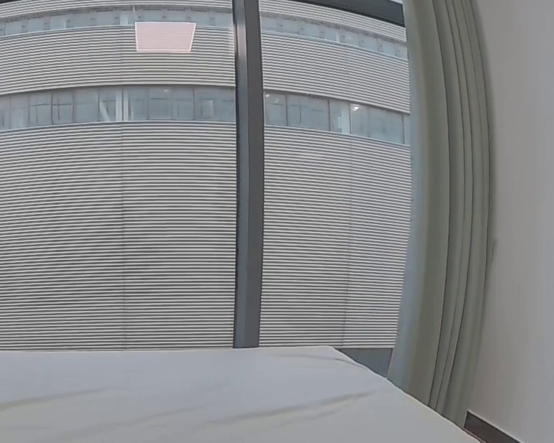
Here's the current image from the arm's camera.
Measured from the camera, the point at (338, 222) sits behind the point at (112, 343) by 0.28 m.
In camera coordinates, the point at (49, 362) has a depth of 1.03 m.
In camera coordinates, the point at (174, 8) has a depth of 1.62 m.
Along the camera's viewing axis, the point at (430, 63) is 1.69 m out.
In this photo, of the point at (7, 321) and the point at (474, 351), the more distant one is the point at (474, 351).
